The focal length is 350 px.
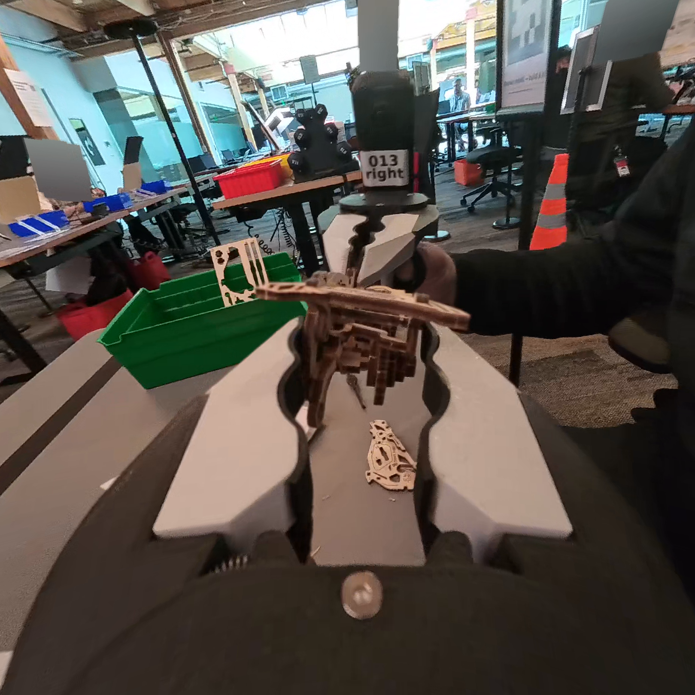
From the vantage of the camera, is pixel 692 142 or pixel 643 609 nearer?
pixel 643 609

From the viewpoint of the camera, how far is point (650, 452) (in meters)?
0.284

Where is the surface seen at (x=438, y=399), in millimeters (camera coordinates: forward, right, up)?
(96, 26, -15)

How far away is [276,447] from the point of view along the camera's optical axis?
77 millimetres

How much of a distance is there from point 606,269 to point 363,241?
0.280 metres

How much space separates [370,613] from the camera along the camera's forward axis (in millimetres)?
49

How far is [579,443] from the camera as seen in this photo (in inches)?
12.93

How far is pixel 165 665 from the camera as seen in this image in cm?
4.3

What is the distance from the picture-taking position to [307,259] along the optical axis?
1918 millimetres

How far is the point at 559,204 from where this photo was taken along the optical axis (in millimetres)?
1476

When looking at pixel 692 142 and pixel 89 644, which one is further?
pixel 692 142

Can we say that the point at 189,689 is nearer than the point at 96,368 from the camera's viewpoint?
Yes

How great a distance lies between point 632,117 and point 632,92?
120 mm

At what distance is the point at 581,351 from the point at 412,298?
1.635m

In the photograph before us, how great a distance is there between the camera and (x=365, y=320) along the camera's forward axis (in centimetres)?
12.0

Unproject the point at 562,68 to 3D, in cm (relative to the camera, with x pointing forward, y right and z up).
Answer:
(164.0, 104.2, 134.7)

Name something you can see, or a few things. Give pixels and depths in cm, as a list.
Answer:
- cut-out wooden sheet (238, 274): 68.7 cm
- green plastic bin (203, 326): 51.1 cm
- half-built light brown wooden model (354, 335): 11.9 cm

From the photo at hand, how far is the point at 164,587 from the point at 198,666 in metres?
0.015
